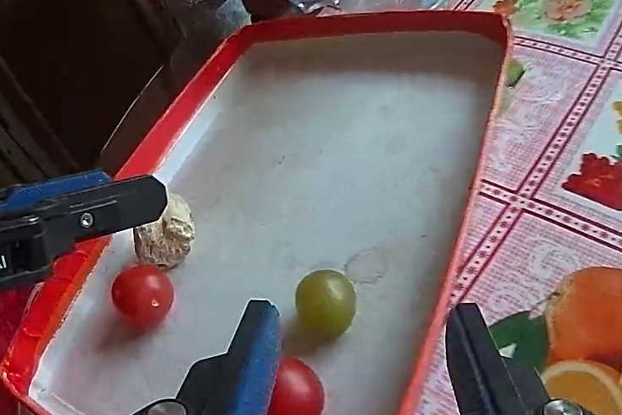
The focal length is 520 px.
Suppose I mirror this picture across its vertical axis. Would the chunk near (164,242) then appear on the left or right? Right
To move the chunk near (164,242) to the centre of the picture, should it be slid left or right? Right
